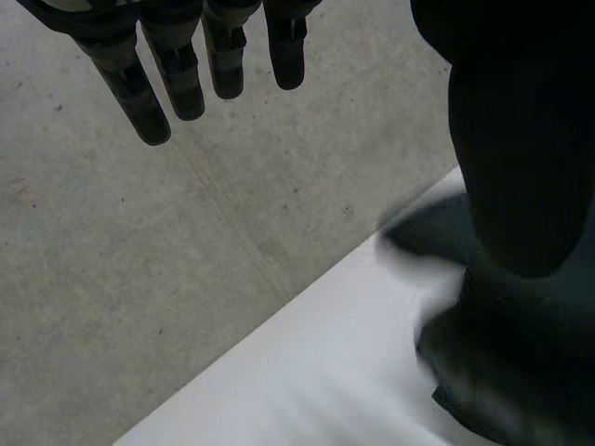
Tell me which of the spot at (311,82) and the spot at (198,206) is more distant from the lens.
Answer:
the spot at (311,82)
What's the distance from my viewpoint to the spot at (28,393)?
Answer:
0.538 m
distance from camera to the spot at (135,161)?
Answer:
0.611 m
camera to the spot at (337,253) distance pls
Answer:
0.745 m
Estimate the distance from the camera to the spot at (185,401).
Answer:
0.559 m
